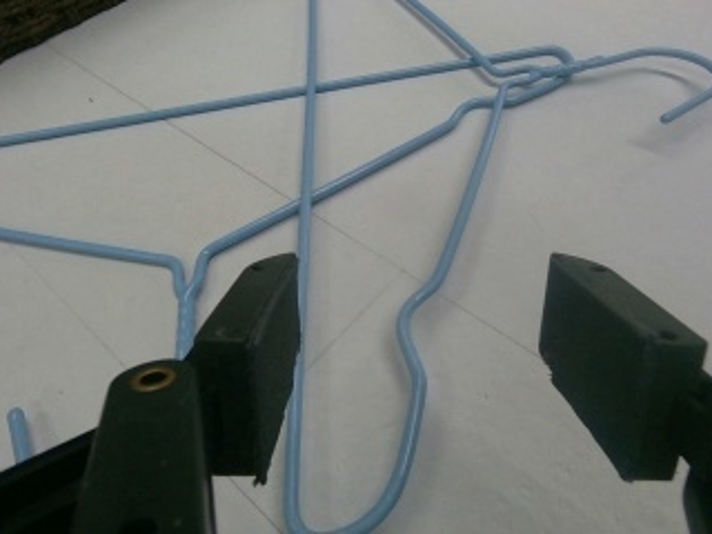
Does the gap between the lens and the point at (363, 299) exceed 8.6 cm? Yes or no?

Yes.

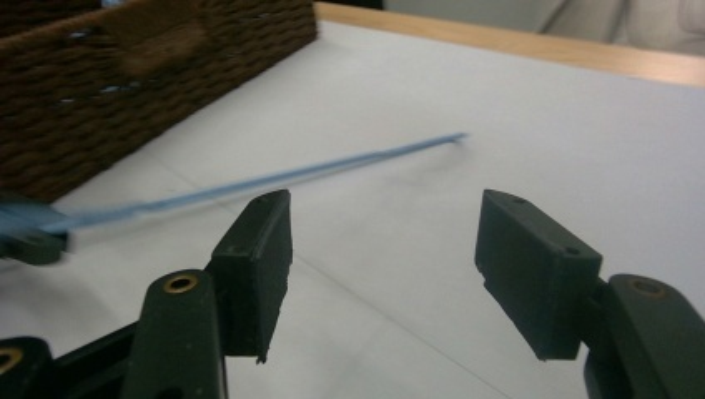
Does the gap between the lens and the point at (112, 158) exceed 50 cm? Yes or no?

No.

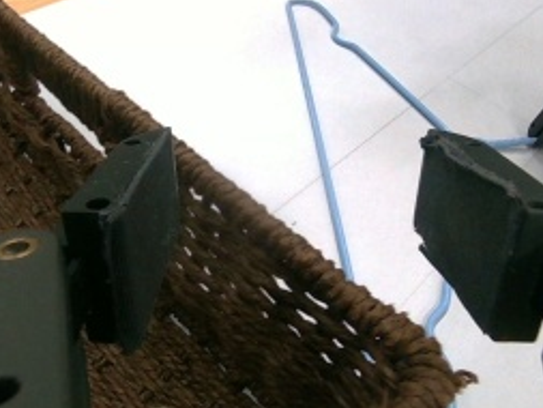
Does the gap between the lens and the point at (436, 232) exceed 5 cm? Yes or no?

Yes.

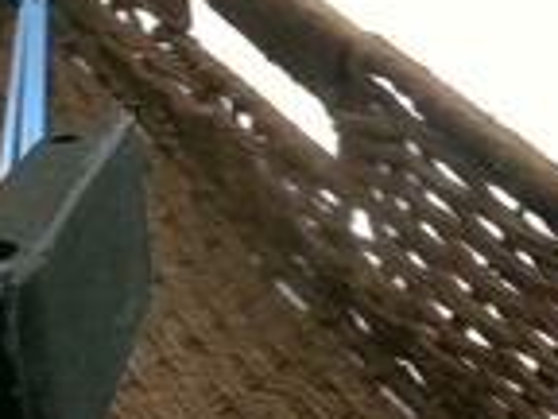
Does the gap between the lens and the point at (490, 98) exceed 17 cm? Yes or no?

Yes.

